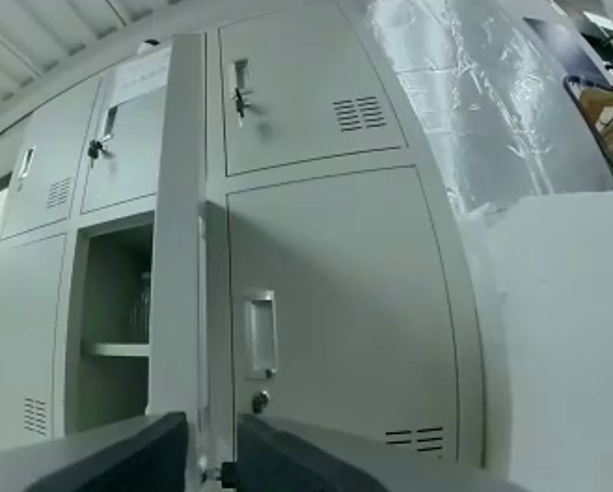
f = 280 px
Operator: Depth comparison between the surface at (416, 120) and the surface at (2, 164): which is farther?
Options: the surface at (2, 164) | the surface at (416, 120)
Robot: the surface at (2, 164)
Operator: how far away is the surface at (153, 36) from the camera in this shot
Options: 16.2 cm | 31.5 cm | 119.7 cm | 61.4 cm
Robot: 119.7 cm
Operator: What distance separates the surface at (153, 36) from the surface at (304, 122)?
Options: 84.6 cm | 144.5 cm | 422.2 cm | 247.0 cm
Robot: 144.5 cm
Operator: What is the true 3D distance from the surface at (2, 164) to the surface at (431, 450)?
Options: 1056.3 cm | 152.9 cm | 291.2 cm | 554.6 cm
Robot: 291.2 cm
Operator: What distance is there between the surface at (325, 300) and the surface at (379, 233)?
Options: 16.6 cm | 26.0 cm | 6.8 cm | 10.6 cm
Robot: 10.6 cm
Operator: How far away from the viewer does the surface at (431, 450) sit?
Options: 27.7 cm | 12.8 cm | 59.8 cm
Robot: 27.7 cm
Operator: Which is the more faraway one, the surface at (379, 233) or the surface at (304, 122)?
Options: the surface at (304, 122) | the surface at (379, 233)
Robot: the surface at (304, 122)
